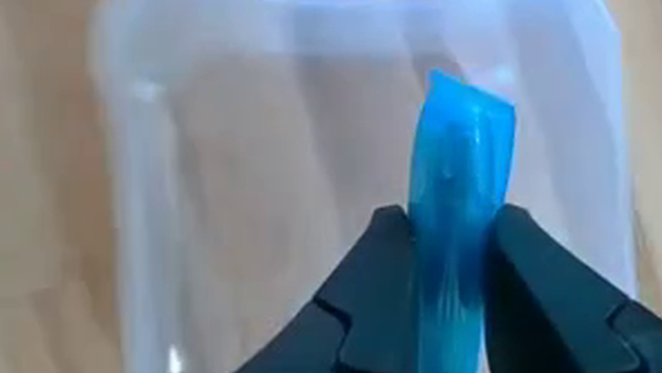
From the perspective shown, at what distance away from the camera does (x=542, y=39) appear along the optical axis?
0.27m

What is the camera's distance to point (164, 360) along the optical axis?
252mm

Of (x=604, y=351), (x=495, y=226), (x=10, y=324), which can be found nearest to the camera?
(x=604, y=351)

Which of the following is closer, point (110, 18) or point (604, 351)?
point (604, 351)

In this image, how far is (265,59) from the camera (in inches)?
10.01

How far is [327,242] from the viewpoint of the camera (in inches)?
10.25

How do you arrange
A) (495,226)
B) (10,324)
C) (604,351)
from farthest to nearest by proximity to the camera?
(10,324), (495,226), (604,351)

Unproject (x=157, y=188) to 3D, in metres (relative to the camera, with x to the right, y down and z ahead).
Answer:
(-0.058, 0.000, 0.250)

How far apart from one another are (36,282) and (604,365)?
0.715 ft

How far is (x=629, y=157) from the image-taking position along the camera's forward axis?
279 millimetres

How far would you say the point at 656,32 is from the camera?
28.0 centimetres

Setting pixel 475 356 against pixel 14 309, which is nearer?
pixel 475 356

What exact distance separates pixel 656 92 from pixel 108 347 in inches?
8.81

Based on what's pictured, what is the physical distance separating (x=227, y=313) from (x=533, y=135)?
129 mm

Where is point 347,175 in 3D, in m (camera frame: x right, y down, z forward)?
(0.006, -0.004, 0.261)

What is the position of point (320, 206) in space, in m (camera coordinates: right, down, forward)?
(-0.003, 0.007, 0.259)

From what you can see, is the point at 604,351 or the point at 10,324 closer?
the point at 604,351

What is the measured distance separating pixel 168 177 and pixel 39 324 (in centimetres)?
6.1

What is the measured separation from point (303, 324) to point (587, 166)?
0.754ft

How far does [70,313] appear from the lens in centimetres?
24.7

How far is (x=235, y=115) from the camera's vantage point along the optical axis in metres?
0.25

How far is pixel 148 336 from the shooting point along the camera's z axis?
0.825ft

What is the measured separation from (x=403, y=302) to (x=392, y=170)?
0.19 metres
